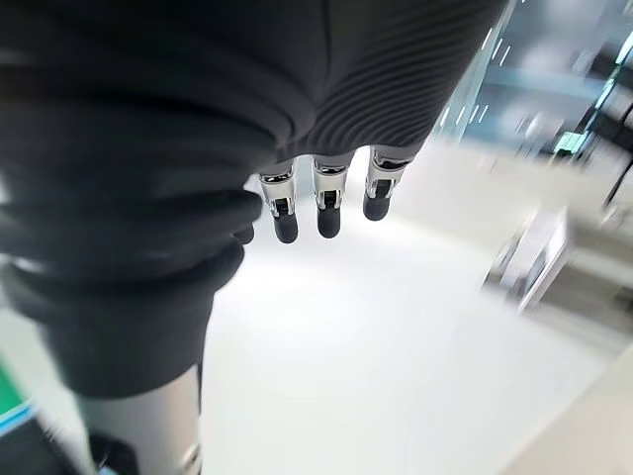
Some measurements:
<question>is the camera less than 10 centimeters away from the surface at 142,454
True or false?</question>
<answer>True</answer>
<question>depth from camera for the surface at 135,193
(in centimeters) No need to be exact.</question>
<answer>5</answer>
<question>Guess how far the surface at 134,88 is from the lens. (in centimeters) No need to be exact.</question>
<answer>4</answer>
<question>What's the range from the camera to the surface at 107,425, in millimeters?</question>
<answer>57</answer>
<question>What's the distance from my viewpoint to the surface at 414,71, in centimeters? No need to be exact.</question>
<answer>7</answer>
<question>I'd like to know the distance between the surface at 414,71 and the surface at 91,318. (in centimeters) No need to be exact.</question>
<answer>8</answer>
